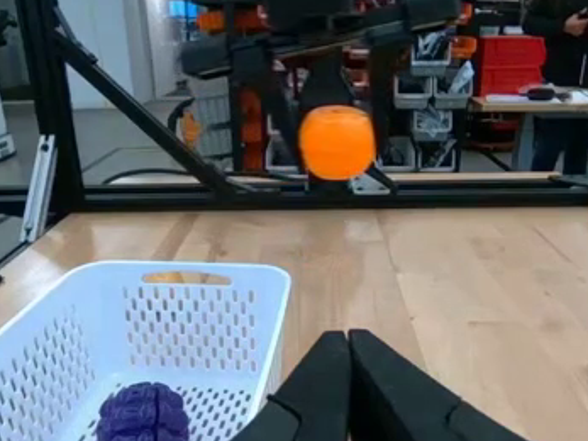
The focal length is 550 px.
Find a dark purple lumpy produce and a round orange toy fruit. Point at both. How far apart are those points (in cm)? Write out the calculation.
Dark purple lumpy produce: at (143, 428), depth ≈ 28.1 cm
Round orange toy fruit: at (334, 131), depth ≈ 35.8 cm
Offset in the image plane ≈ 20.1 cm
Depth offset = 35.8 - 28.1 = 7.7 cm
Total distance = √(offset in the image plane² + depth offset²) = √(20.1² + 7.7²) = 21.5 cm
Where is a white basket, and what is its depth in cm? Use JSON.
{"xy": [116, 331], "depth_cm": 38.1}
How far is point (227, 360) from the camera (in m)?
0.378
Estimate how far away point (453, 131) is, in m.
2.216
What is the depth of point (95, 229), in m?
0.681
